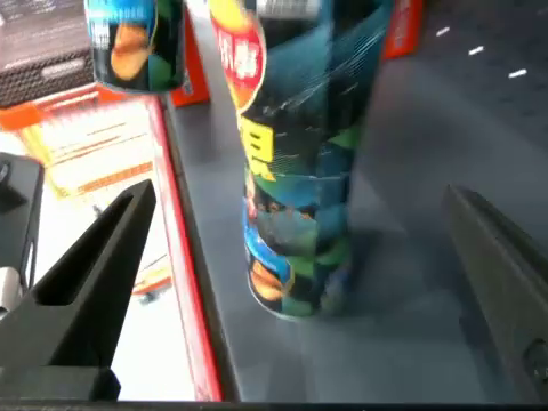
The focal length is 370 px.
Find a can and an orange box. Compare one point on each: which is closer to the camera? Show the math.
Can: at (135, 26), depth ≈ 23.6 cm
Orange box: at (404, 30), depth ≈ 39.5 cm
Compare the depths: 23.6 < 39.5
Closer: can
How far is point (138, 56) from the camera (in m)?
0.25
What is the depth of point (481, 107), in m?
0.34
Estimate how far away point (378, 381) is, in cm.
20.6
